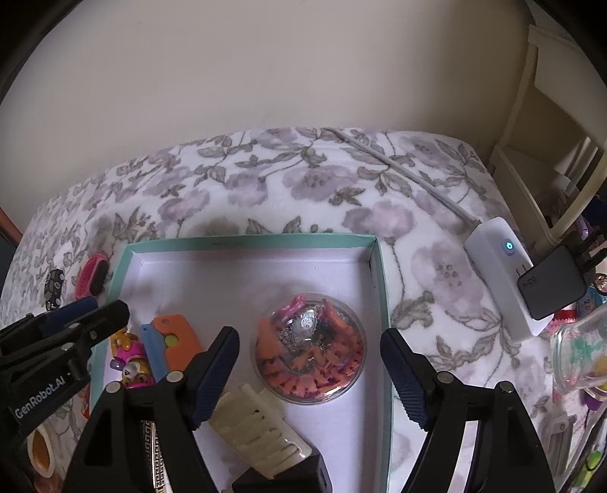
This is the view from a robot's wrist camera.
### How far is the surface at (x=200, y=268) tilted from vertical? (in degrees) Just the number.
87

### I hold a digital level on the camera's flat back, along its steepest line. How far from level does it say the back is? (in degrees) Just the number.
33

